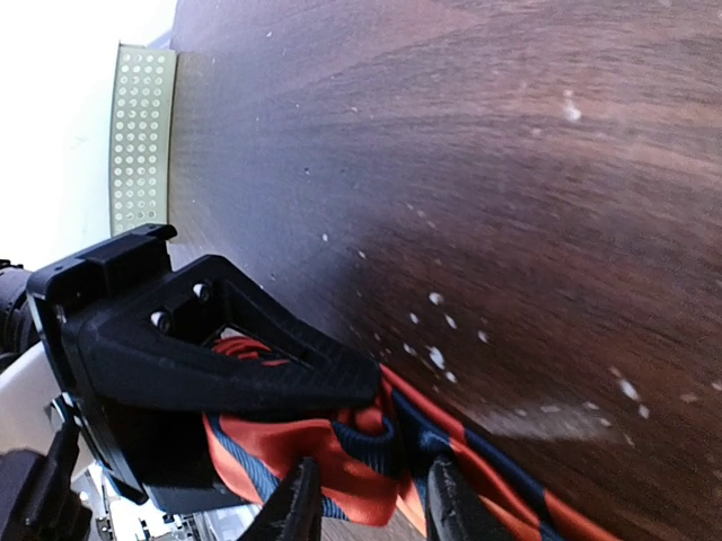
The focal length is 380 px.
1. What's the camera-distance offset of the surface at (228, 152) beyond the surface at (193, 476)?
0.119 m
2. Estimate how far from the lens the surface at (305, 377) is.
0.097 m
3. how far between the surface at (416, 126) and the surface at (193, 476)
0.127 m
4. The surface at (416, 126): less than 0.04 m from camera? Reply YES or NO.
NO
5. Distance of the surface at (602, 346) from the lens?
0.060 m
